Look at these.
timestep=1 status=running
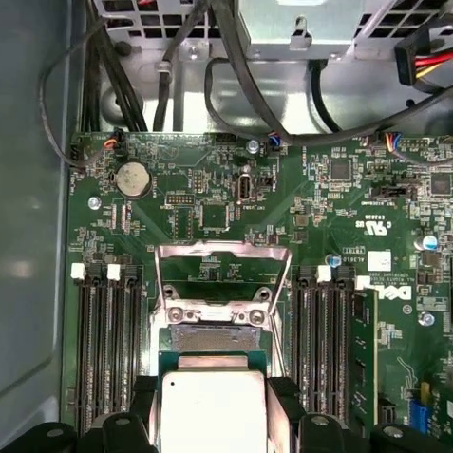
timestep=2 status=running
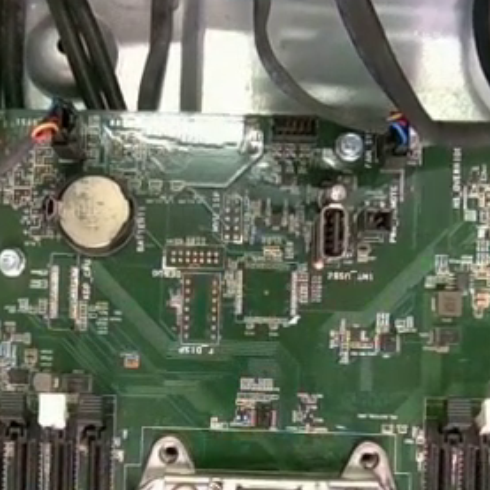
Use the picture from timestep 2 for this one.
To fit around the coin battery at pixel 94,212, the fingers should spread 21 mm.
